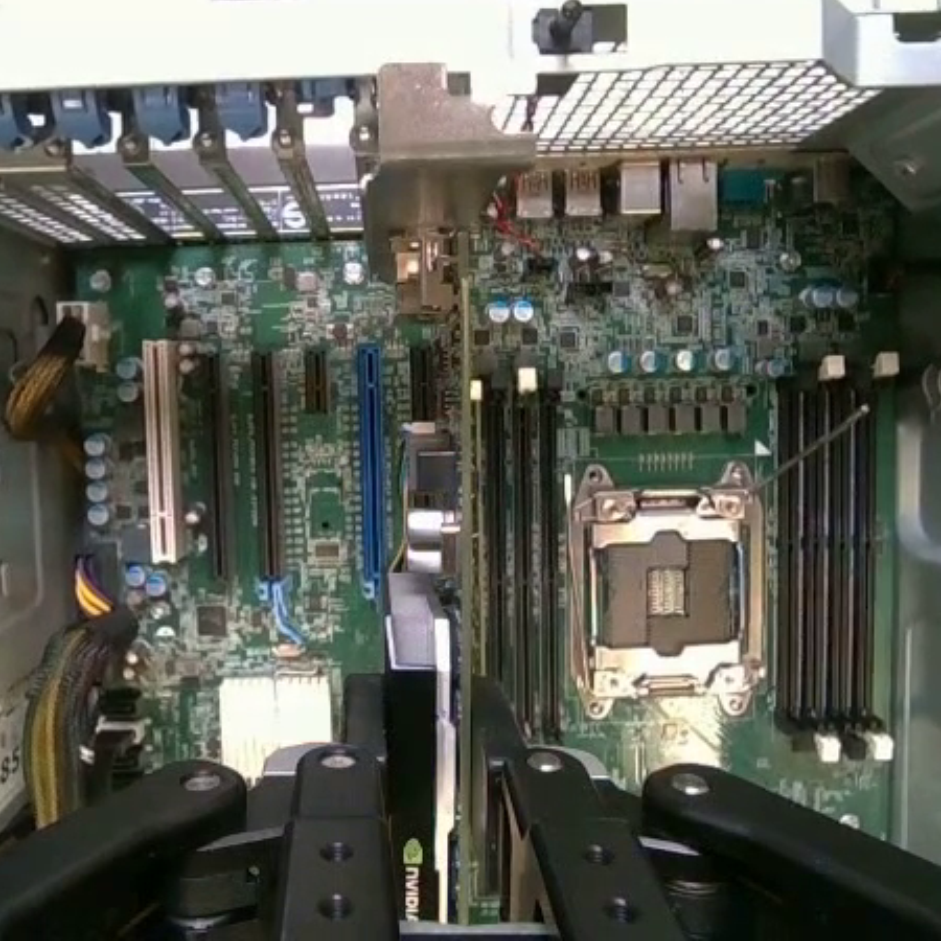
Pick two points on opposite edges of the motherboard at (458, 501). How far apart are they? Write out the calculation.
True size: about 31.9 cm
Endpoints: (84, 501), (893, 501)
Size in pixels = 893 - 84 = 809 px
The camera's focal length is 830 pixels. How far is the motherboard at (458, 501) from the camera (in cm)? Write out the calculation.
Depth = focal length * true size / size in pixels = 830 * 31.9 / 809 = 32.7 cm
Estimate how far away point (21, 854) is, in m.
0.091
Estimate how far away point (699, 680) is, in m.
0.328
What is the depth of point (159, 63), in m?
0.173
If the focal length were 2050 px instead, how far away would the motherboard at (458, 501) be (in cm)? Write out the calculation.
Depth = focal length * true size / size in pixels = 2050 * 31.9 / 809 = 80.8 cm
